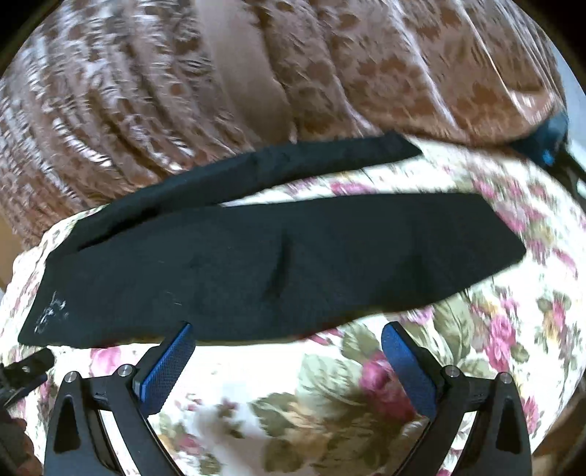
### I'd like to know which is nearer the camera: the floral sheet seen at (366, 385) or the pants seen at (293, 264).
In the comparison between the floral sheet seen at (366, 385) and the pants seen at (293, 264), the closer to the camera is the floral sheet.

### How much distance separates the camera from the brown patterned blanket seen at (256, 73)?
Measured from the camera, the brown patterned blanket seen at (256, 73) is 298 mm away.

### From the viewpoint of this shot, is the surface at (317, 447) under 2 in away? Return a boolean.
False

